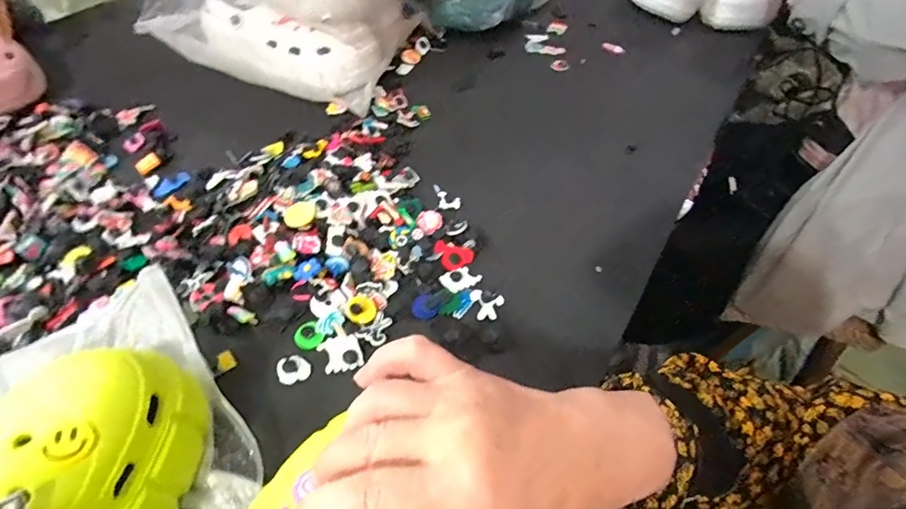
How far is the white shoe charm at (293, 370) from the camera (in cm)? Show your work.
Edges: (275, 370), (312, 370)
Physical size ≈ 2.9 cm
Size in pixels = 312 − 275 = 37 px
Focal length ≈ 460 px
Depth = focal length × physical size ÷ size in pixels = 460 × 2.9 ÷ 37 = 36.1 cm
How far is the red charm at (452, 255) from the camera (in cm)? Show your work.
Edges: (434, 252), (475, 253)
Physical size ≈ 3.9 cm
Size in pixels = √((475 − 434)² + (253 − 252)²) = 41 px
Depth = focal length × physical size ÷ size in pixels = 460 × 3.9 ÷ 41 = 43.8 cm
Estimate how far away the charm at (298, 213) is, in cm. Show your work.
Edges: (283, 215), (316, 215)
Physical size ≈ 3.3 cm
Size in pixels = 316 − 283 = 33 px
Depth = focal length × physical size ÷ size in pixels = 460 × 3.3 ÷ 33 = 46.0 cm
